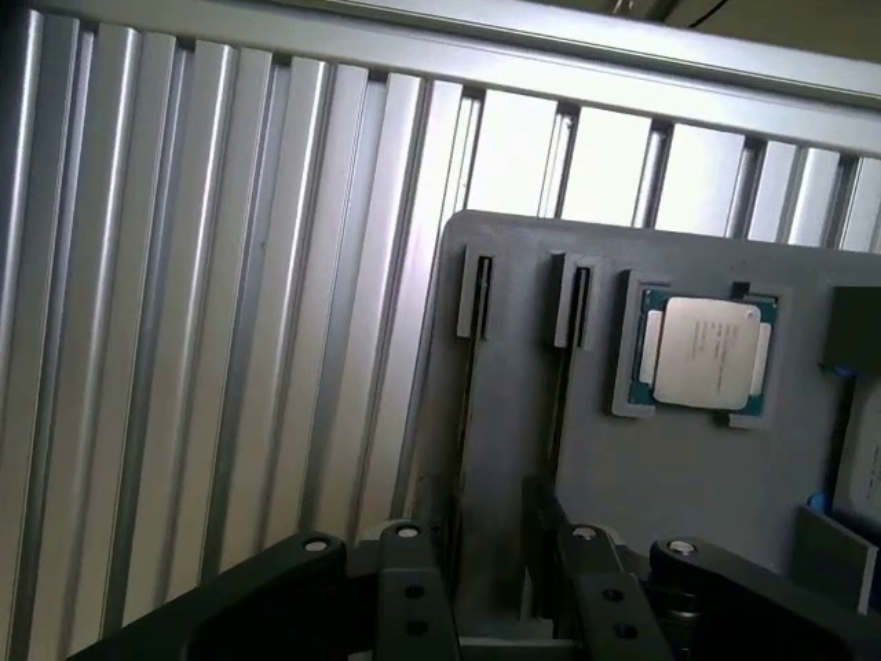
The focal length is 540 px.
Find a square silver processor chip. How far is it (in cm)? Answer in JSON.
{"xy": [708, 333], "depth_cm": 20.8}
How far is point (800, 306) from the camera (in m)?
0.22
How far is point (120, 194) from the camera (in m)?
0.23
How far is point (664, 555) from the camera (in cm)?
10.1
